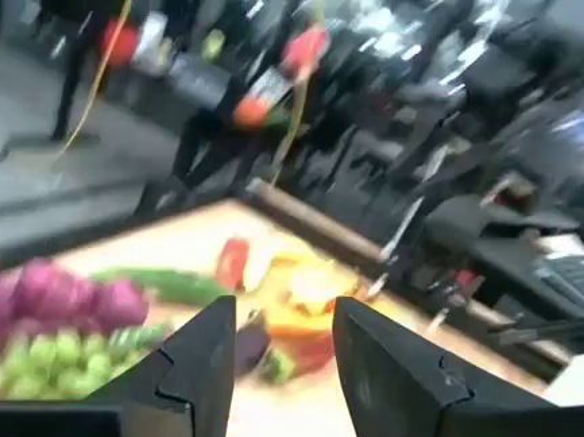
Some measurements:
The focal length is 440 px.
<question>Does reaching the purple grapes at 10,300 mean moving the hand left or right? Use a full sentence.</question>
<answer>For alignment with the purple grapes at 10,300, the direction of travel is left.</answer>
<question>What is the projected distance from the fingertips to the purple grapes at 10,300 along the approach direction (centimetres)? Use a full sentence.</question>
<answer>Depth-wise, along the approach, the purple grapes at 10,300 lie in front of the fingers by 21.3 cm.</answer>
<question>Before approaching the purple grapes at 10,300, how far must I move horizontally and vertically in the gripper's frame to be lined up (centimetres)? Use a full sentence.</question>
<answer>The in-plane displacement from the gripper axis to the purple grapes at 10,300 amounts to 19.5 cm left and 10.2 cm down.</answer>
